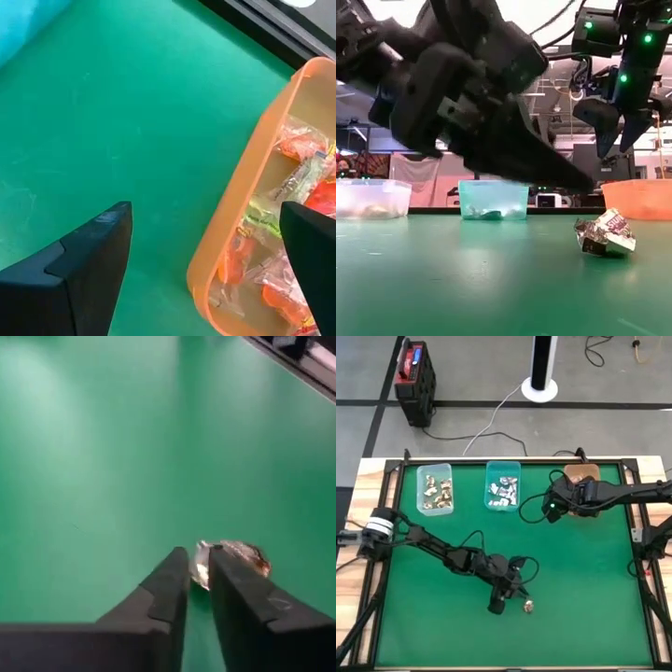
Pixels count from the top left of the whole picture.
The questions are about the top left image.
Q1. how much to move the arm left or right and up or down so it lines up with the orange bucket at (327, 120)
(A) 4.2 inches right and 0.1 inches up
(B) 4.2 inches left and 0.1 inches up
A1. A

Q2. How far does the arm still need to advance before the fingertips are even with the orange bucket at (327, 120)?
(A) 1.3 inches
(B) 6.1 inches
(C) 3.7 inches
(D) 2.2 inches
A2. B

